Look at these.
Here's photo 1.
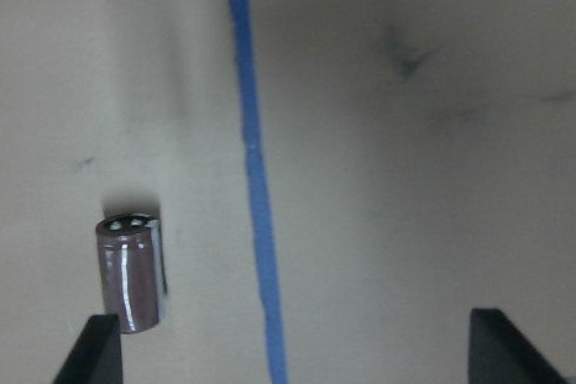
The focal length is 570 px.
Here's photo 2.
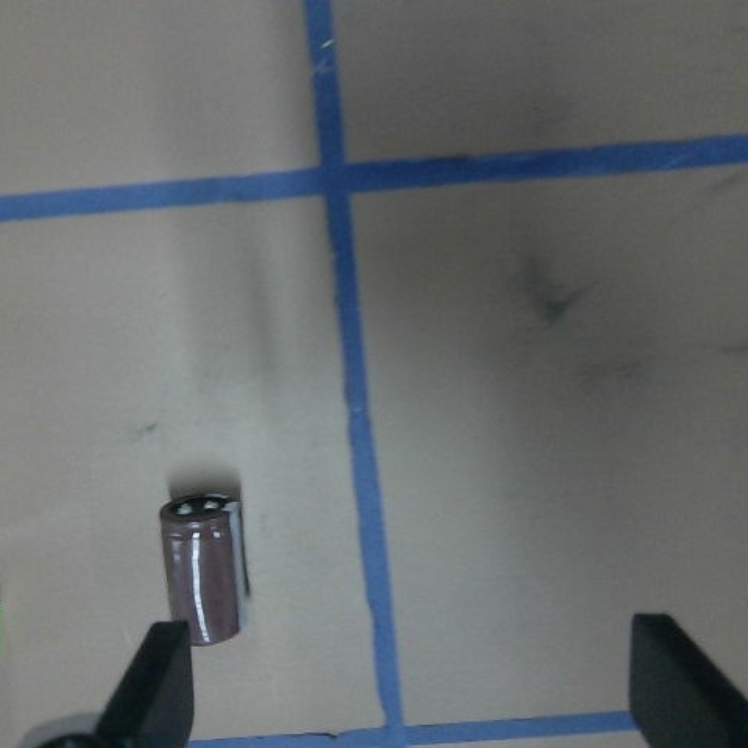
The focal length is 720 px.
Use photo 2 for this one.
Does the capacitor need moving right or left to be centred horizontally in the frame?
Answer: right
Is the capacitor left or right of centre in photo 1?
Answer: left
